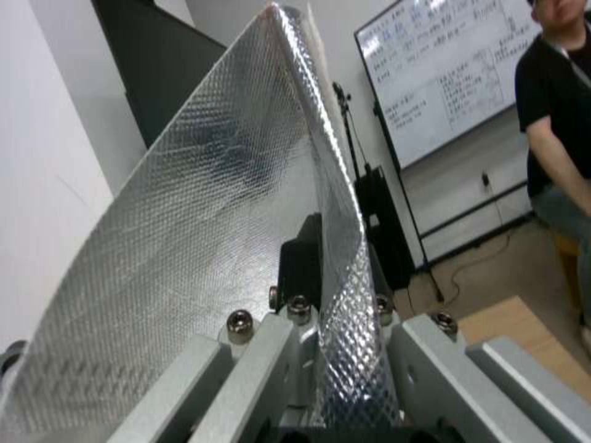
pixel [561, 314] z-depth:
155.8 centimetres
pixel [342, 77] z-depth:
234.6 centimetres
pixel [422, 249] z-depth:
253.6 centimetres
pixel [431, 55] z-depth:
206.7 centimetres
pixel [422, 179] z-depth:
254.4 centimetres
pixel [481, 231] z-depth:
249.7 centimetres
